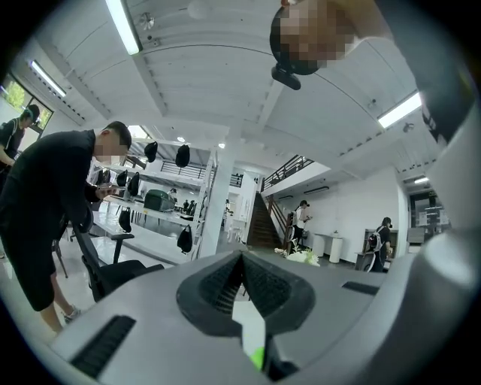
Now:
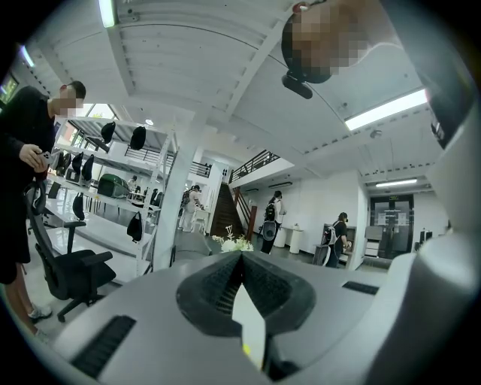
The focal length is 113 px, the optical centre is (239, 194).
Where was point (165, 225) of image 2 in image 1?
[209, 236]
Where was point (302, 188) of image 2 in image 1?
[339, 192]
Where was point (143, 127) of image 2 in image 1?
[186, 145]
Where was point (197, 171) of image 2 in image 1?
[230, 181]
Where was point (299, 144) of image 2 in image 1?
[333, 147]
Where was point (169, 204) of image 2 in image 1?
[213, 216]
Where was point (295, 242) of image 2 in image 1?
[335, 251]
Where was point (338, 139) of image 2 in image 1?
[372, 137]
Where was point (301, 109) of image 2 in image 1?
[331, 112]
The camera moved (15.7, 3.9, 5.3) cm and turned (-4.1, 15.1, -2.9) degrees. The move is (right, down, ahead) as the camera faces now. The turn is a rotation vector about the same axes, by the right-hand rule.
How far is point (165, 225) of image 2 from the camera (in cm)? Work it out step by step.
In image 1: (209, 236)
Lens distortion: too large to triangulate
Estimated depth ≈ 133.0 cm
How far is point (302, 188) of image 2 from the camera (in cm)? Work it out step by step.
In image 1: (339, 192)
Lens distortion: too large to triangulate
Estimated depth ≈ 358.0 cm
